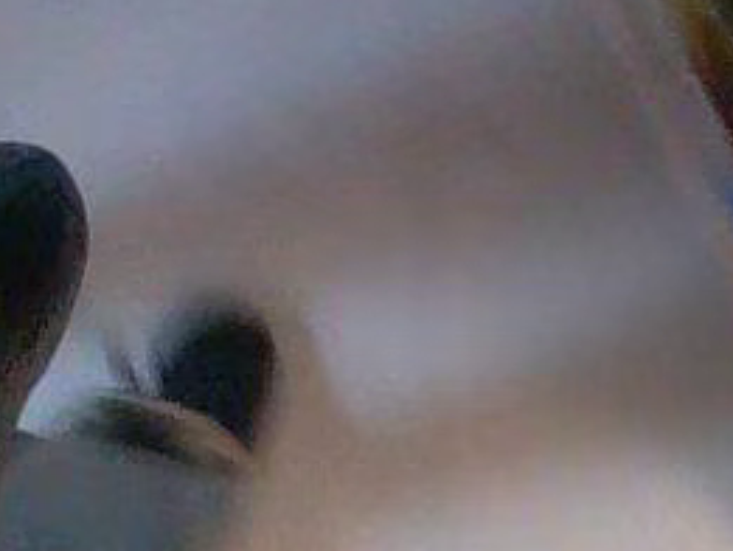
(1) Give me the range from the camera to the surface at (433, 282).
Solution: 66.0cm or so.
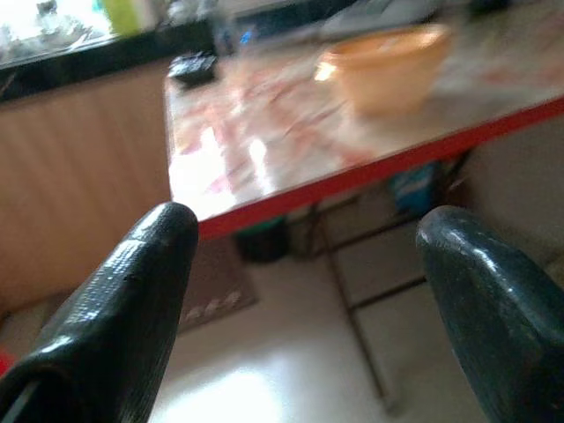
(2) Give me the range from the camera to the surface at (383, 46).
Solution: 40.1cm or so.
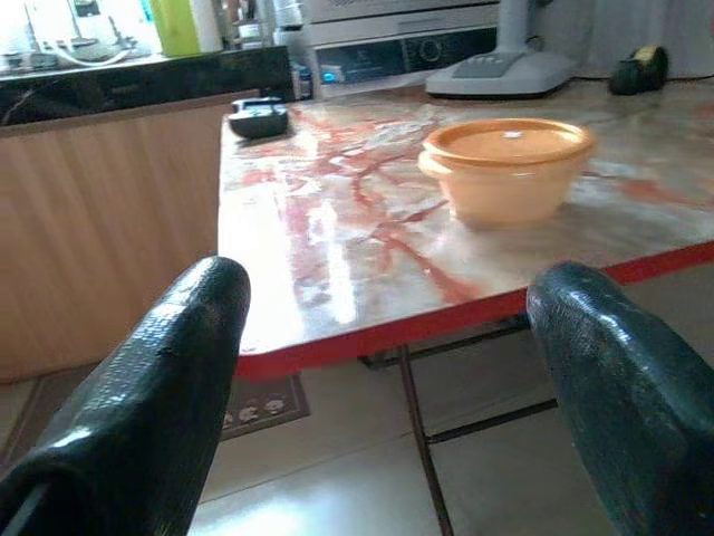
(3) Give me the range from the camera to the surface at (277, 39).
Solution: 123.3cm or so.
